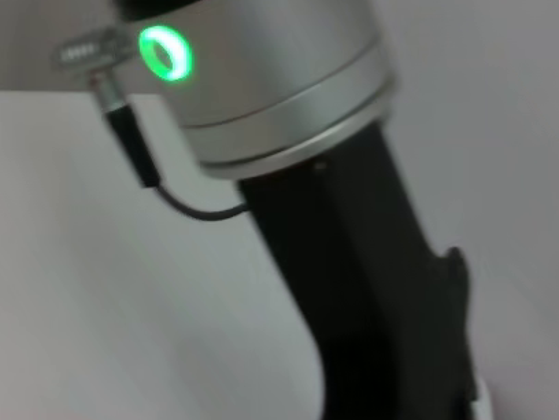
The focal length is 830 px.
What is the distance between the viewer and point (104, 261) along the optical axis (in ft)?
1.781

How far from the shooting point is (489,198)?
0.525 meters

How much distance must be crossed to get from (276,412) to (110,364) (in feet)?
0.318

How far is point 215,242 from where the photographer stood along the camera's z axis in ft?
1.918

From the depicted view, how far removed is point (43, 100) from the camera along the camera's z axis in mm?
677

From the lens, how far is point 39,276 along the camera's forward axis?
1.702 feet

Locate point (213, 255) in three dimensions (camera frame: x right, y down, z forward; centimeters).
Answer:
(-4.5, 3.1, 57.2)

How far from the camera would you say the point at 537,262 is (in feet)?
1.614

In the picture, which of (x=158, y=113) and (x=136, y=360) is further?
(x=158, y=113)

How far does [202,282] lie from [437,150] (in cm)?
18.4

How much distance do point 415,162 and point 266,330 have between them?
167 mm

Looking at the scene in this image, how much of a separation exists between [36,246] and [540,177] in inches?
12.42

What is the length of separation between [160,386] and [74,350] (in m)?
0.053

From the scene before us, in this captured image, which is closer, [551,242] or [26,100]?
[551,242]

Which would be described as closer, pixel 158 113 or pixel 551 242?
pixel 551 242

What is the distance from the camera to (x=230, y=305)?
53.8 cm

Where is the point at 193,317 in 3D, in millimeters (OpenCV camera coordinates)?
(-53, 67, 521)

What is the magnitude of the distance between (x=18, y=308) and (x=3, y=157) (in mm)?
152

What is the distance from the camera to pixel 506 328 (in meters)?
0.522

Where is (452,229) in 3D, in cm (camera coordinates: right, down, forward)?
(11.9, 1.4, 56.2)

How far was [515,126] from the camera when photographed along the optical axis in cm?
50.0
